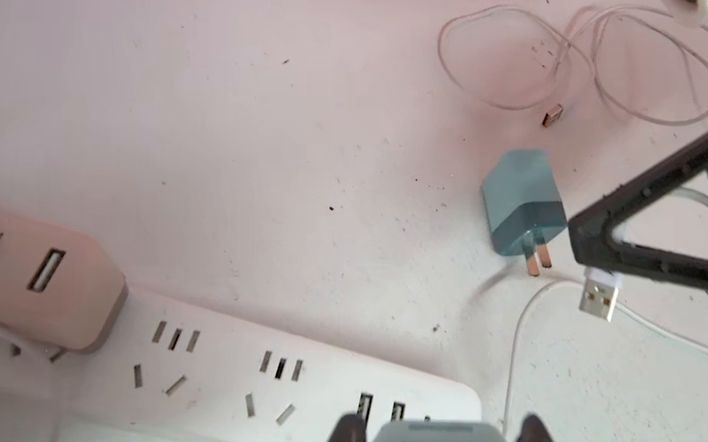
Relative to the camera, point x=121, y=352 sits at a depth of 20.9cm.
Of the pair point x=633, y=23 and point x=425, y=250, the one farther out is point x=633, y=23.
The camera is separated from point x=450, y=219 by 28.7cm.
The straight-line distance between point x=142, y=92 and point x=121, y=352 is 13.0cm.
Point x=450, y=219 lies at a distance from point x=567, y=327 of about 8.5cm.
Looking through the camera, point x=567, y=327 is about 27.5cm away.
